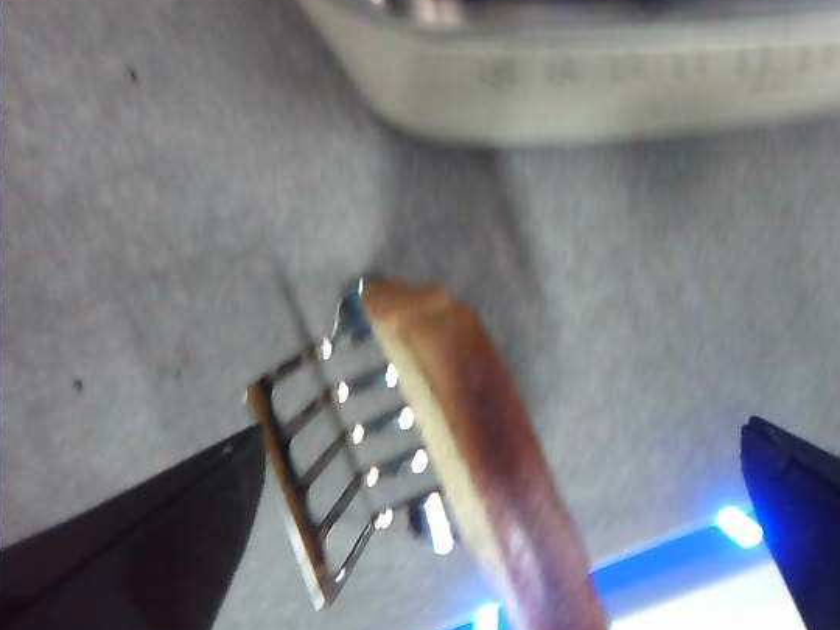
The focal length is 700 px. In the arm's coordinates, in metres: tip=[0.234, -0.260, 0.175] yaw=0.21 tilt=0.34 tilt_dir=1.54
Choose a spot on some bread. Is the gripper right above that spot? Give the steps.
Bread: pixel (514, 521)
Going straight down, the gripper lands at: (497, 418)
Gap right in the picture ≈ 0.003 m
Gap up in the picture ≈ -0.022 m
Picture right, in the arm's axes = (cos(yaw), sin(yaw)) = (cos(0.21), sin(0.21)) = (0.978, 0.208)
Picture up, in the arm's axes = (-sin(yaw), cos(yaw)) = (-0.208, 0.978)
Move = gap right × picture right + gap up × picture up = 0.003 × (0.978, 0.208) + (-0.022) × (-0.208, 0.978) = (0.008, -0.021) m
Target = tip + move = (0.234, -0.260) + (0.008, -0.021) = (0.242, -0.281) m
Distance to move = √(0.008² + (-0.021)²) = 0.022 m
Lined up (within 0.02 m)? 0.022 ≥ 0.02, so no
